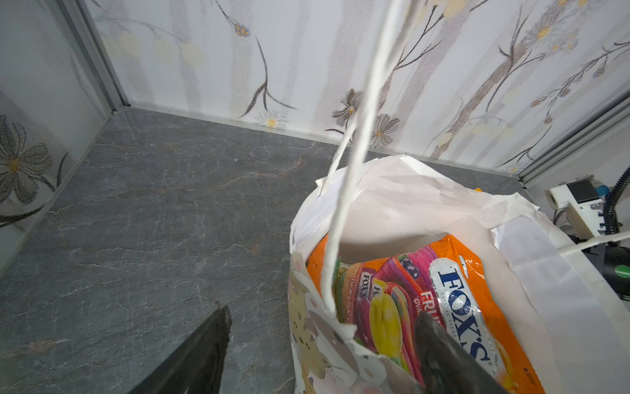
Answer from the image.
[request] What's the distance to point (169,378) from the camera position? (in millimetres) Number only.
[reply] 60
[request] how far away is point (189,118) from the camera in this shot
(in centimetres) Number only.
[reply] 46.9
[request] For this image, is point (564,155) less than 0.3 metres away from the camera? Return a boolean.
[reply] False
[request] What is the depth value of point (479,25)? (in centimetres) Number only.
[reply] 43.1
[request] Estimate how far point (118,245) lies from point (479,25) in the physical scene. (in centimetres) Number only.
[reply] 71.6
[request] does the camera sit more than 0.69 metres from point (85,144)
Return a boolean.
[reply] False
